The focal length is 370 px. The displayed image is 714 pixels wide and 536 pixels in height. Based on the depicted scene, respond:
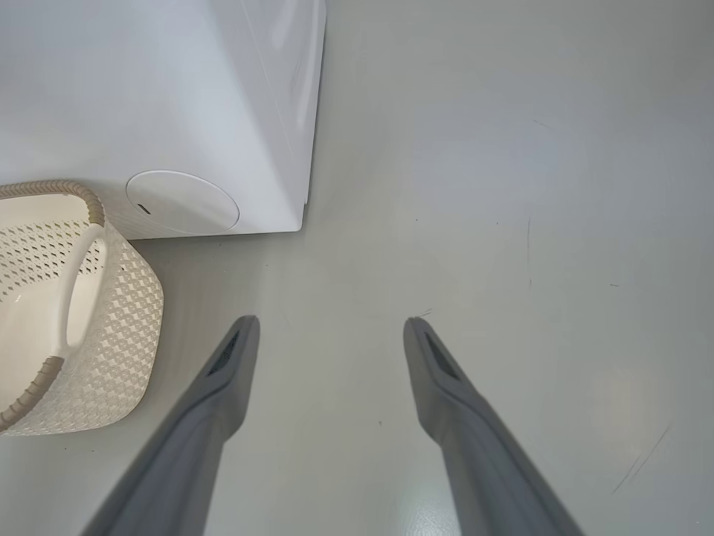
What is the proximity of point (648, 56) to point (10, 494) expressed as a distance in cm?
86.3

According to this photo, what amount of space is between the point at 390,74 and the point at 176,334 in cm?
42.8

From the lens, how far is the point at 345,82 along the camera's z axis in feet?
1.631

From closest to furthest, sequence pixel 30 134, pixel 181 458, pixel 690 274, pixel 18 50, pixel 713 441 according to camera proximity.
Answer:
pixel 181 458 → pixel 18 50 → pixel 30 134 → pixel 713 441 → pixel 690 274

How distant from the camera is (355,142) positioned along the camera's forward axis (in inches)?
17.72

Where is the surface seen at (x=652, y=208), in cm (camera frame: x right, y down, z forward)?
(28.5, -5.7, 37.2)

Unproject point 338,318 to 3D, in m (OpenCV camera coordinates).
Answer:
(-0.019, 0.050, 0.355)

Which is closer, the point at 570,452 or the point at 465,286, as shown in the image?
the point at 570,452

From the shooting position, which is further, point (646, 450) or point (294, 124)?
point (294, 124)

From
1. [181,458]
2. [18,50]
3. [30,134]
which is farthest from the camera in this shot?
[30,134]

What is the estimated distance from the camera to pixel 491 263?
1.195 feet

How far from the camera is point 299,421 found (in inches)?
12.53

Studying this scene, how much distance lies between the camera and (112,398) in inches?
11.42

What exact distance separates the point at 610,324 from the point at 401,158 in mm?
262

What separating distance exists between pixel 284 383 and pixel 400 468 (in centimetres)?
12.2

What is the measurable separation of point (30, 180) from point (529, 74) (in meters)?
0.564

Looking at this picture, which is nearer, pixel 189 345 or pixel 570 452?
pixel 570 452

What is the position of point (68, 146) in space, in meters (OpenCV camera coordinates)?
(-0.228, -0.097, 0.262)

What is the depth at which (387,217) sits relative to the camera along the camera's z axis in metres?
0.399

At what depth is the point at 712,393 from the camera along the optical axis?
30.0cm

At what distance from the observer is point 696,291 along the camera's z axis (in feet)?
1.097

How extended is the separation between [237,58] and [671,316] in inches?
15.65

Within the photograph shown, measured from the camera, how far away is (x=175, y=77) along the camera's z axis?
8.43 inches
